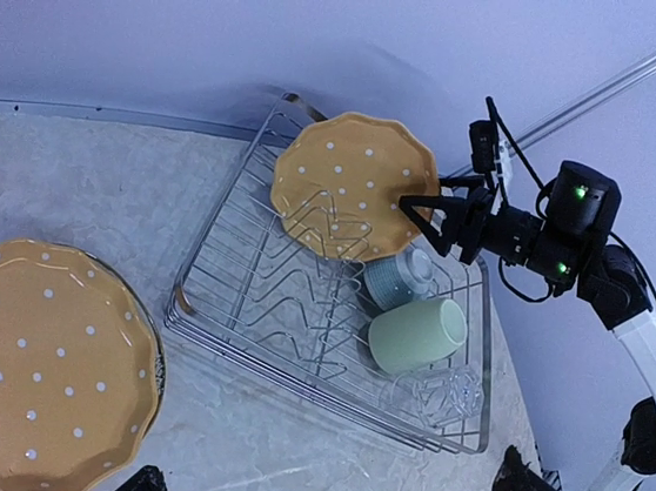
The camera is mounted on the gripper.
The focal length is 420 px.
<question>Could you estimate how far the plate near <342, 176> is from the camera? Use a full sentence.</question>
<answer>In camera coordinates, the plate near <342, 176> has a depth of 0.466 metres.</answer>
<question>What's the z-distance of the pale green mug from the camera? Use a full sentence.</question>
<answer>The estimated depth of the pale green mug from the camera is 0.457 metres.</answer>
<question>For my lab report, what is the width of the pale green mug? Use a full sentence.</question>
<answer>The pale green mug measures 0.076 metres across.</answer>
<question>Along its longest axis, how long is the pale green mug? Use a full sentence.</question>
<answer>Judging from the image, the pale green mug is about 0.118 metres long.</answer>
